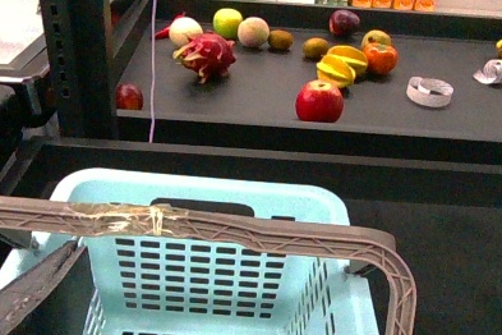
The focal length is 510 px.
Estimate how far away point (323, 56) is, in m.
1.344
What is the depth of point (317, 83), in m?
1.041
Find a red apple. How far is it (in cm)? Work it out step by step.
Pixel: (318, 102)
Opposite edges: (296, 101), (342, 101)
Size in pixels = 342 - 296 = 46 px
Actual size ≈ 9.2 cm
Depth = focal length * actual size / size in pixels = 510 * 9.2 / 46 = 102.0 cm
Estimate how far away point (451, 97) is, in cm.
120.7
